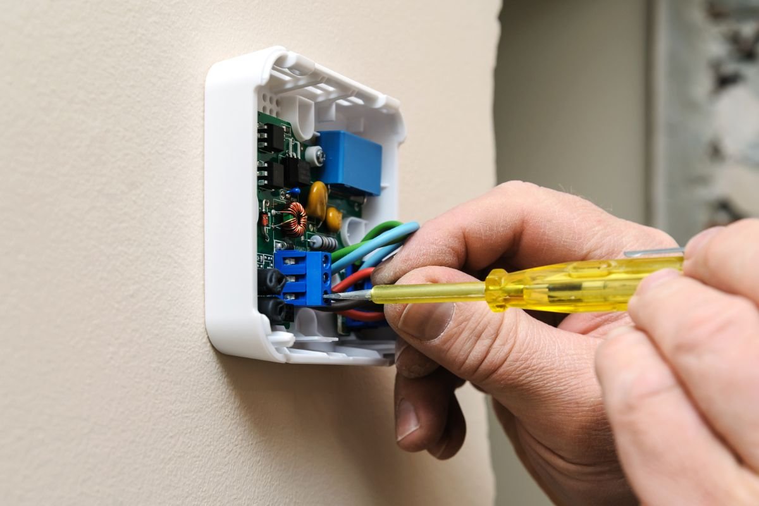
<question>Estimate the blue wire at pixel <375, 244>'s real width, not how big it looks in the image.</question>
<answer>Approx. 0.3 centimeters</answer>
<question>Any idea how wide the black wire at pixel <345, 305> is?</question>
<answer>Approx. 0.3 centimeters</answer>
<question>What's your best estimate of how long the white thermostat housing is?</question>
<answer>Approx. 8.7 centimeters</answer>
